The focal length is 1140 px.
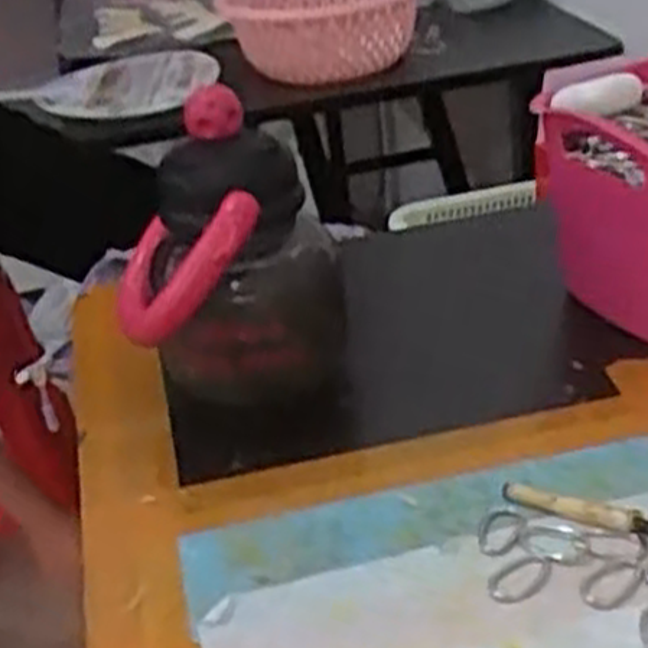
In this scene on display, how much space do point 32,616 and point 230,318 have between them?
1212mm

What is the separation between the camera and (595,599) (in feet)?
1.585

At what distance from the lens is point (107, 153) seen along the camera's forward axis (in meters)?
1.652

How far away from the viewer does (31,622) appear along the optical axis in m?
1.710

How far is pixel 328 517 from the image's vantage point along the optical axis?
56.6 cm

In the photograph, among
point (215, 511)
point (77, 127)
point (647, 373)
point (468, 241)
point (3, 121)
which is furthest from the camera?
point (3, 121)

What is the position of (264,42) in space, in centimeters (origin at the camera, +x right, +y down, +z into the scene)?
(-6.3, -30.3, 125.6)

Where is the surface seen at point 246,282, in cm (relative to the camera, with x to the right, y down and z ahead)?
(-4.3, -2.3, 63.8)

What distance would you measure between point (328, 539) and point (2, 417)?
1.243 m

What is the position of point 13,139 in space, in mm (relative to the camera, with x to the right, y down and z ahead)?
(-455, -270, 1709)

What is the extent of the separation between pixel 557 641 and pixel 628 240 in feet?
0.974

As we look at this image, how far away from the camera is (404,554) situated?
0.531 metres

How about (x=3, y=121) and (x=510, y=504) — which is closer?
(x=510, y=504)

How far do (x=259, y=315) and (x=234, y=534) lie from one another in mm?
146

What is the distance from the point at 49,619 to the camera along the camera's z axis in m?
1.707

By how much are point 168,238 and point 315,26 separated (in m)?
0.597

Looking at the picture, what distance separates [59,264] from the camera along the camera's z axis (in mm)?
1730

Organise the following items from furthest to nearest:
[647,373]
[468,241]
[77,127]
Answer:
[77,127]
[468,241]
[647,373]

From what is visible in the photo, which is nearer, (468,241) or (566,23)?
(468,241)

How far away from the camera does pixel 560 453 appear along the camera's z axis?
59.4 centimetres

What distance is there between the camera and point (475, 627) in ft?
1.572

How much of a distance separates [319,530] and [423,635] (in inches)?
3.76

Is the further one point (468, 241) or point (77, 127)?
point (77, 127)
